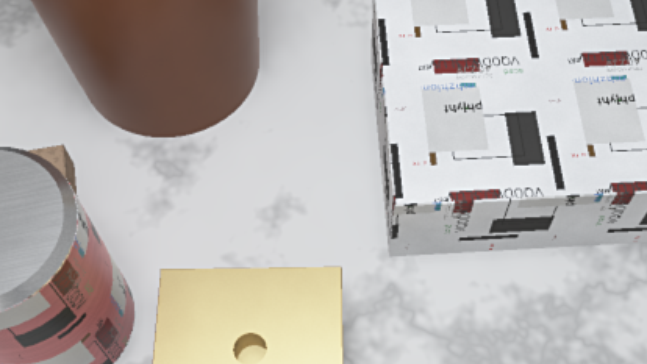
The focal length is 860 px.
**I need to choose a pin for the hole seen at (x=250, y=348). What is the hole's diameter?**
15 mm.

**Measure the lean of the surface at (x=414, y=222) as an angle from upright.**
0°.

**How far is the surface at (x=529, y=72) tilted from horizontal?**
0°.

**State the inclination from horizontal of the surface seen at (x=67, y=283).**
90°.

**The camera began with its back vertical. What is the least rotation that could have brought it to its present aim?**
60°.

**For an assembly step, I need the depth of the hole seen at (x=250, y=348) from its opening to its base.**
18 mm.

